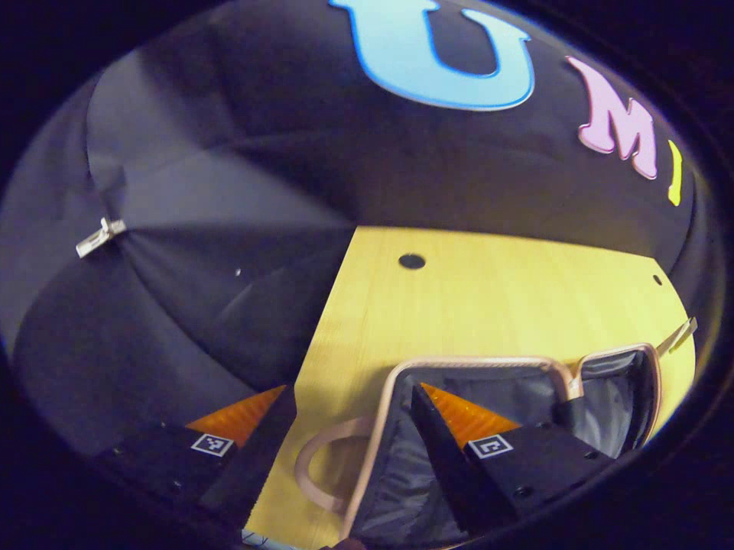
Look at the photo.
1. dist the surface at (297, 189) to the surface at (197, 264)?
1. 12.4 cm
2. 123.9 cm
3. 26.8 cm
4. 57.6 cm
3.
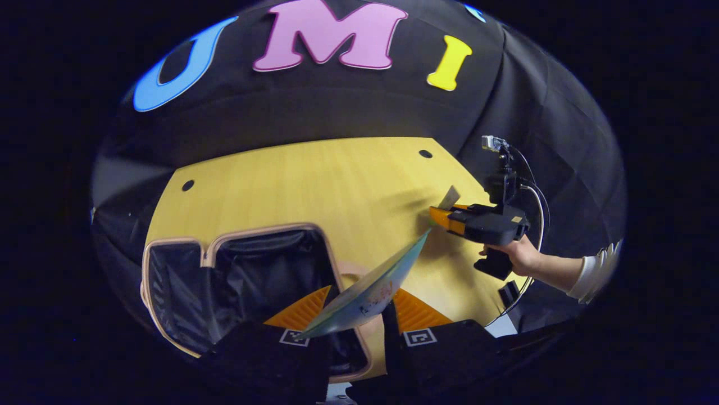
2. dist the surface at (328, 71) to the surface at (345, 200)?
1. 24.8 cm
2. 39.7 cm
2.
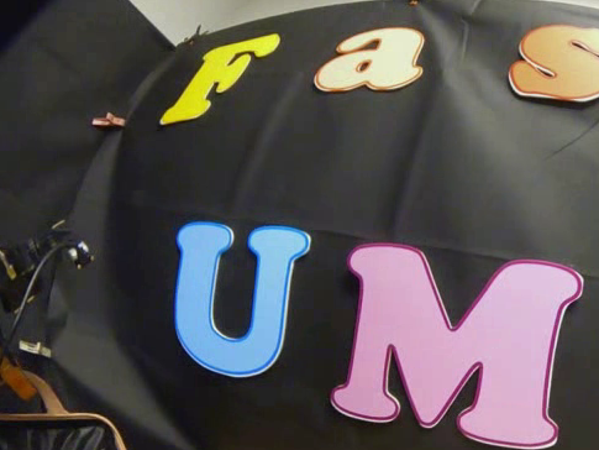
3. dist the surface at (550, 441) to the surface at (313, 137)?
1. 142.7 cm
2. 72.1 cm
2.
